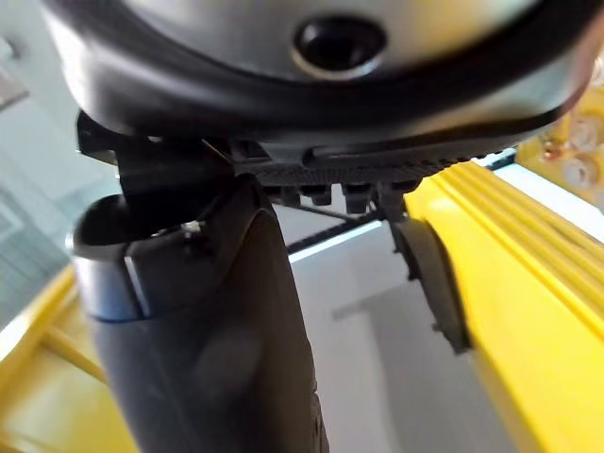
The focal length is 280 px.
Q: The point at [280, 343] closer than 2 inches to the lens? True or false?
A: false
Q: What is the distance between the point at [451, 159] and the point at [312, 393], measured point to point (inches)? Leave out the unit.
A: 3.2
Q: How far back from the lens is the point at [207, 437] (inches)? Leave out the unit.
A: 2.3
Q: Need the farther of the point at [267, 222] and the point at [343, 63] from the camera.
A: point at [267, 222]
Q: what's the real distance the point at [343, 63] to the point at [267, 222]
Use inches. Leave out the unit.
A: 1.6
